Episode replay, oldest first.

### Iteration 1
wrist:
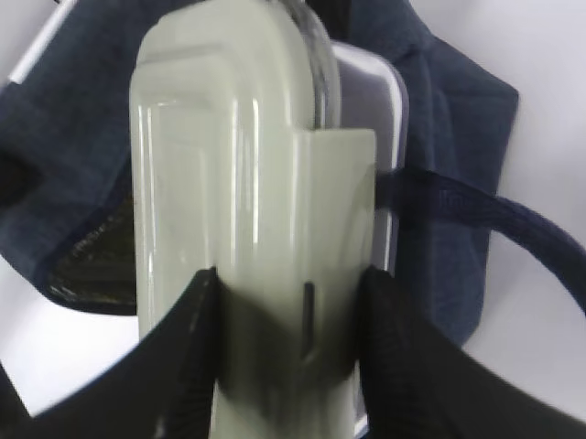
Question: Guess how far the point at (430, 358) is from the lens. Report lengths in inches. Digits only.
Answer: 3.0

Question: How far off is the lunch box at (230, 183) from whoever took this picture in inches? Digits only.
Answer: 4.1

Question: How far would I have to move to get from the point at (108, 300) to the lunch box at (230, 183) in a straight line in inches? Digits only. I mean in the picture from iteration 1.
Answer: 4.9


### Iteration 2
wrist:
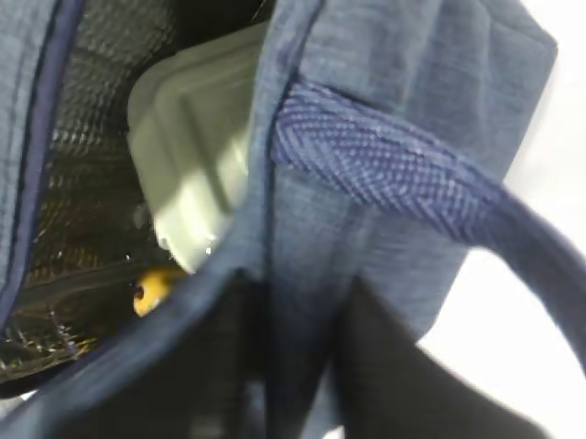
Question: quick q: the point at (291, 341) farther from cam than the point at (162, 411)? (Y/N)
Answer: Y.

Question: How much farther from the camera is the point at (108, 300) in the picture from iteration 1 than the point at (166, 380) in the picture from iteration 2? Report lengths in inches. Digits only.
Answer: 5.1

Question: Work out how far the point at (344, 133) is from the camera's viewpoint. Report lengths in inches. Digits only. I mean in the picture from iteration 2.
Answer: 4.3

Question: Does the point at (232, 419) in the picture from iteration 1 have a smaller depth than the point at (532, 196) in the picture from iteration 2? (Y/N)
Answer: Y.

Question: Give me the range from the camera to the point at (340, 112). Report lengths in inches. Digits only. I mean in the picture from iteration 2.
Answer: 4.3

